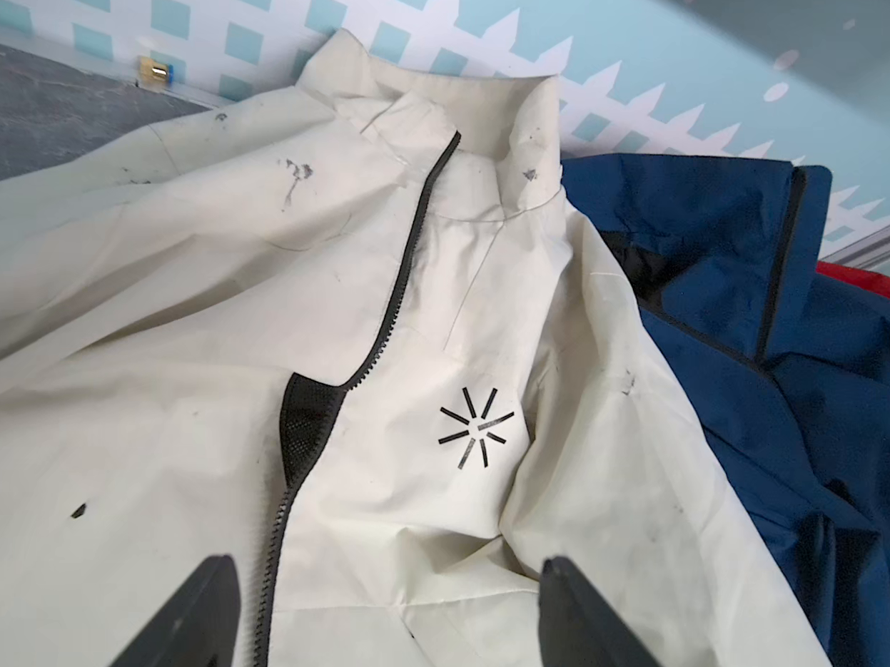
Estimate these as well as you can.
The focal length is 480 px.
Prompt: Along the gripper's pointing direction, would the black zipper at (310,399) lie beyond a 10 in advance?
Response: no

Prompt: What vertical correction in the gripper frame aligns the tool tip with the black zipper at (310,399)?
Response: down by 4.4 in

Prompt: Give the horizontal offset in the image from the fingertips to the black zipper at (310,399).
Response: left by 2.1 in

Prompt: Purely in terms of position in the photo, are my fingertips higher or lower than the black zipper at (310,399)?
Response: lower

